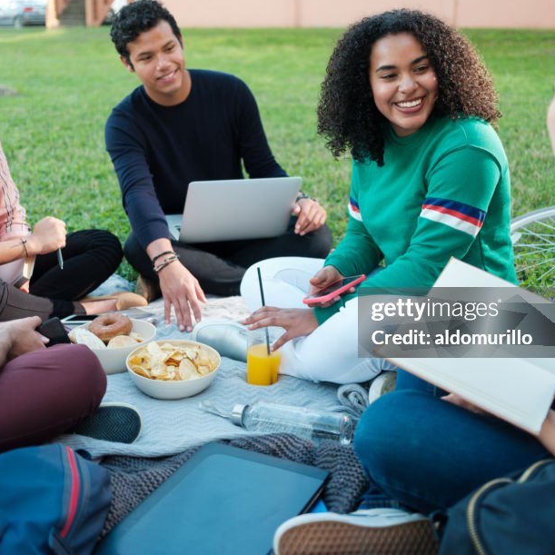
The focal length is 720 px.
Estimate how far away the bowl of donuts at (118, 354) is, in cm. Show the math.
Opposite edges: (68, 335), (156, 335)
Physical size ≈ 33.1 cm
Apparent size = 156 − 68 = 88 px
Distance from the camera = focal length × physical size / apparent size = 720 × 33.1 / 88 = 270.8 cm
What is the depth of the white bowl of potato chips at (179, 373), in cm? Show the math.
Opposite edges: (126, 367), (219, 367)
Physical size ≈ 32.4 cm
Apparent size = 219 − 126 = 93 px
Distance from the camera = focal length × physical size / apparent size = 720 × 32.4 / 93 = 250.8 cm
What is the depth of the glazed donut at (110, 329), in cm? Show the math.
Opposite edges: (92, 333), (130, 319)
Physical size ≈ 15.5 cm
Apparent size = √((130 − 92)² + (333 − 319)²) = 40 px
Distance from the camera = focal length × physical size / apparent size = 720 × 15.5 / 40 = 279.0 cm
